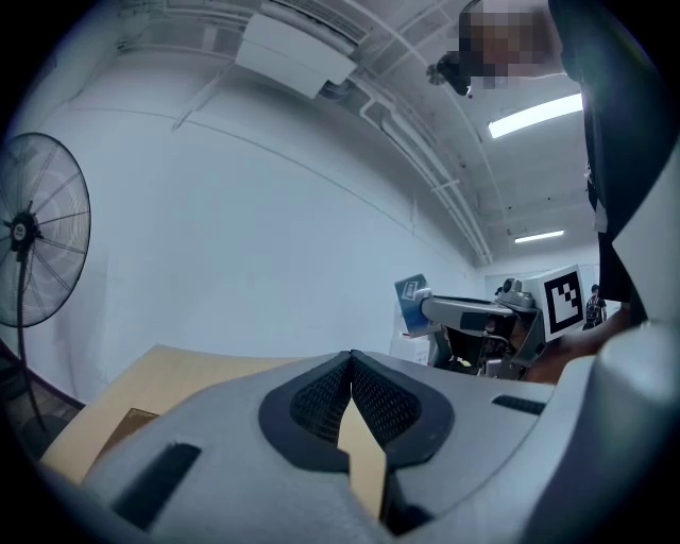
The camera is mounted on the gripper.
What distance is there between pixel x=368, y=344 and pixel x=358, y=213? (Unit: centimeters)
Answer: around 118.9 centimeters
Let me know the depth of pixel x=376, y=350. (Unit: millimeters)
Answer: around 1373 millimeters
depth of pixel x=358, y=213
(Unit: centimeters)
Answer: around 142.4 centimeters
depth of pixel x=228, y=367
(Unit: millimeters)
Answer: around 576 millimeters
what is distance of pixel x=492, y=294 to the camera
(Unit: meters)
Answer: around 3.578 meters
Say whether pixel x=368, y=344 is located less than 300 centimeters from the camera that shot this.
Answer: yes
